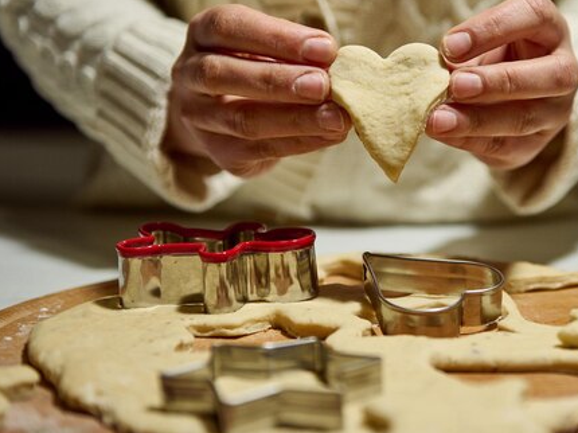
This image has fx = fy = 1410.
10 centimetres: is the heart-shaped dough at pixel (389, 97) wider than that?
Nope.

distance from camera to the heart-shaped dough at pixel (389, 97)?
67.3 centimetres.

